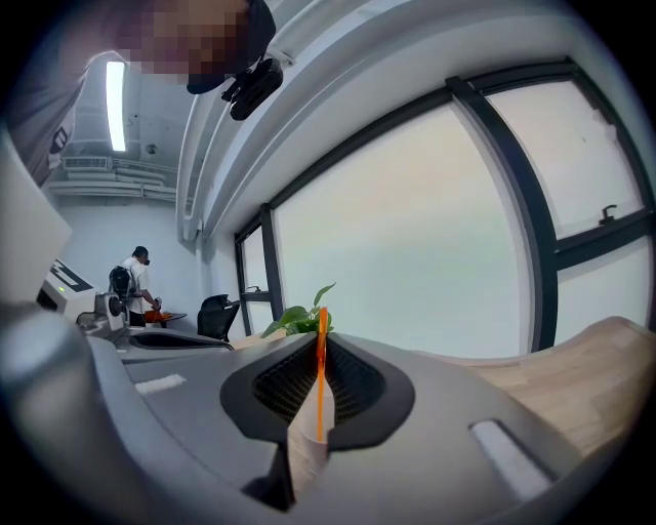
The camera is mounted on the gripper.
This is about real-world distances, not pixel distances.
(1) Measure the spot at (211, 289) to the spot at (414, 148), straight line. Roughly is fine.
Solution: roughly 279 cm
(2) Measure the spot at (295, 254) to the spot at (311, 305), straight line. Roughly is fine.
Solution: roughly 39 cm
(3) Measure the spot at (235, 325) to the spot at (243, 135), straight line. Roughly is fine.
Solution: roughly 204 cm
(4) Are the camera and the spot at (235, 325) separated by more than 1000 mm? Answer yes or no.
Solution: yes
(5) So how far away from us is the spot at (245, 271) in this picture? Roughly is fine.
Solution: roughly 178 cm
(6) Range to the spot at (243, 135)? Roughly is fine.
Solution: roughly 80 cm
